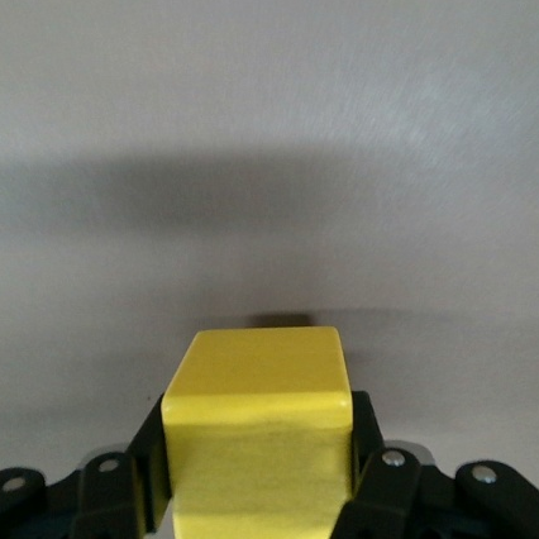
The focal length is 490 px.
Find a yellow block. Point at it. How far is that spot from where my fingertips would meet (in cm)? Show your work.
Where the fingertips would meet: at (264, 415), depth: about 16.4 cm
Yellow block: at (258, 402), depth: about 12.7 cm
Ahead = object depth - fingertip depth = 12.7 - 16.4 = -3.7 cm
Right of the fingertips: about 0.1 cm
Down from the fingertips: about -1.7 cm
Total distance = sqrt(ahead^2 + right^2 + down^2) = sqrt((-3.7)^2 + 0.1^2 + (-1.7)^2) = 4.1 cm
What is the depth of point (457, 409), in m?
0.20
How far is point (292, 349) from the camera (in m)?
0.15
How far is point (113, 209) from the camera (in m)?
0.19
